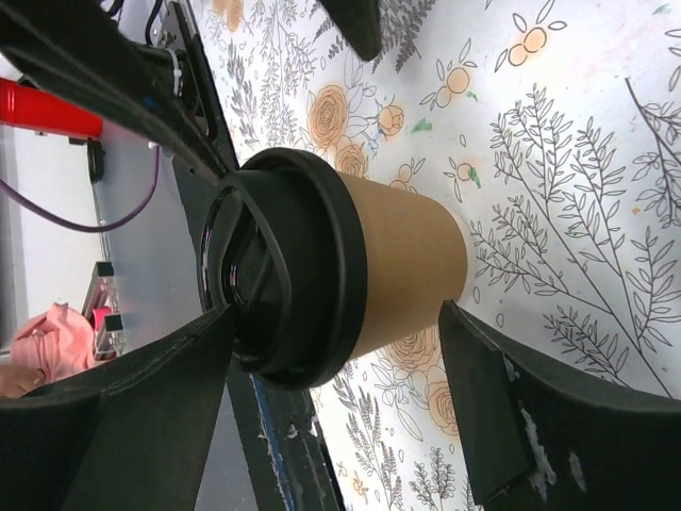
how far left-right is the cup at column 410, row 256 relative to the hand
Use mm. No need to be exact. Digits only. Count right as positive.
+27
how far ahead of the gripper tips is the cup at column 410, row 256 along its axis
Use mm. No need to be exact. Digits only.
19
